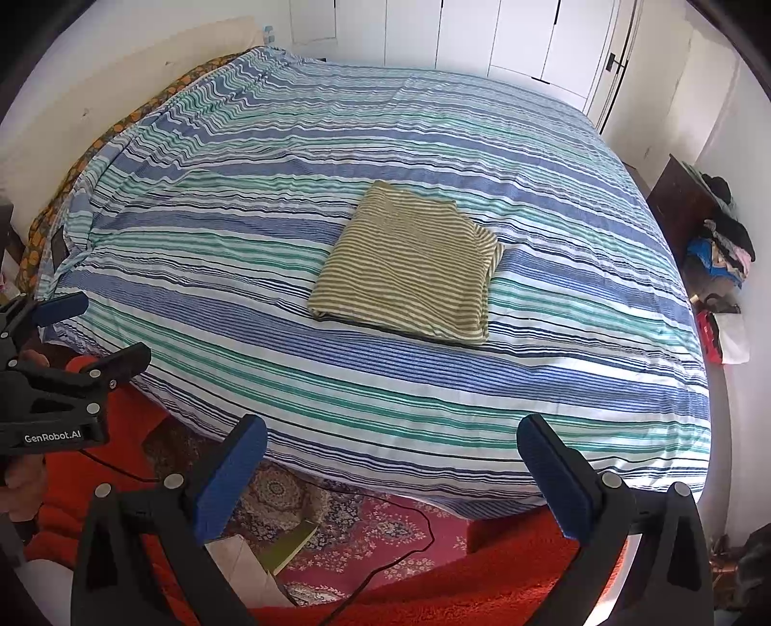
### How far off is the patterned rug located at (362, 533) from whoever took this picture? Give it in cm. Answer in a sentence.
The camera is separated from the patterned rug located at (362, 533) by 64.6 cm.

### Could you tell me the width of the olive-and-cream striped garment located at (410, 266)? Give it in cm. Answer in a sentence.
The breadth of the olive-and-cream striped garment located at (410, 266) is about 23.8 cm.

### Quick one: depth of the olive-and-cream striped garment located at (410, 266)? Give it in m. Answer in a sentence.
Relative to the camera, the olive-and-cream striped garment located at (410, 266) sits at a depth of 0.419 m.

